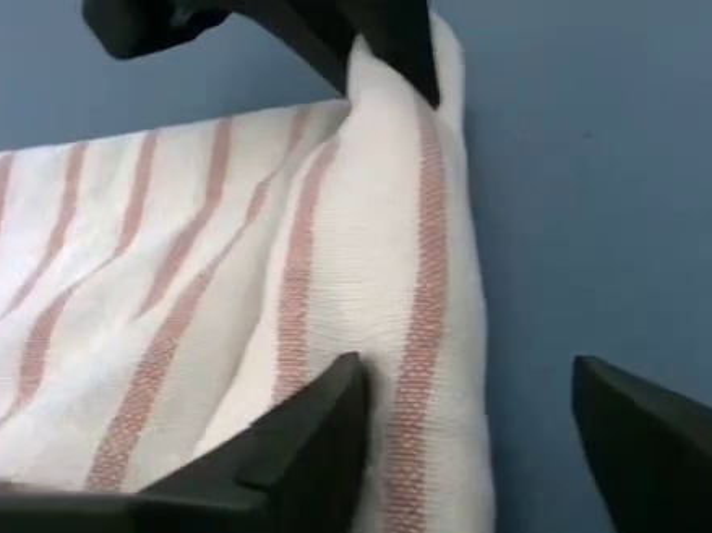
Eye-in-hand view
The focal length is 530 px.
[request] Please report the left/right offset of the towel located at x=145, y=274 from the gripper. Report lengths in cm. Just the number. Positive means right.
[reply] -9.5
[request] How much more must the gripper move forward for its fingers to be level with the towel? Report lengths in cm. Just the number.
[reply] 5.8
